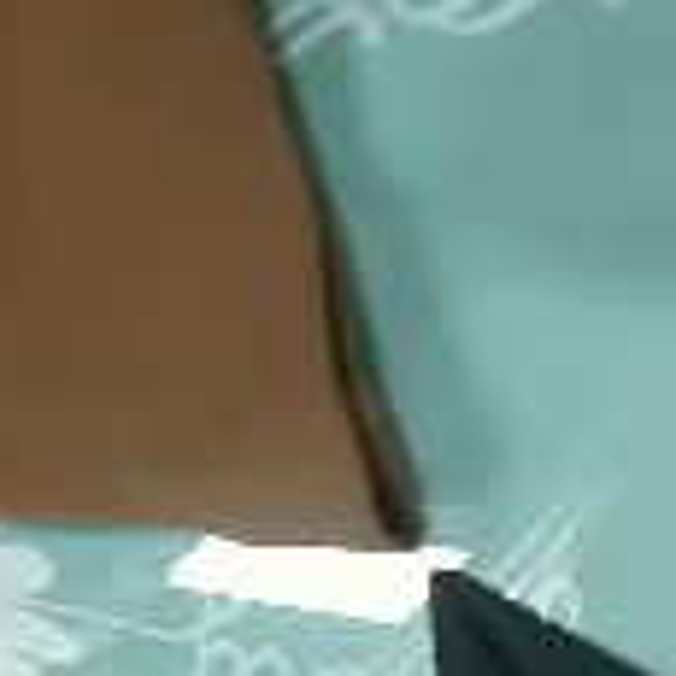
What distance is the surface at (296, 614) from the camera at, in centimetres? approximately 27.1 cm
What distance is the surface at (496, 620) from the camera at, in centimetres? approximately 17.7 cm
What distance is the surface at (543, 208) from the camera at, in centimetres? approximately 19.8 cm
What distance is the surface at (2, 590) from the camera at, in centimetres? approximately 33.1 cm
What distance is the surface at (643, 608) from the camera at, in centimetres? approximately 22.2 cm
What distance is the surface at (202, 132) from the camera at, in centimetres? approximately 22.7 cm
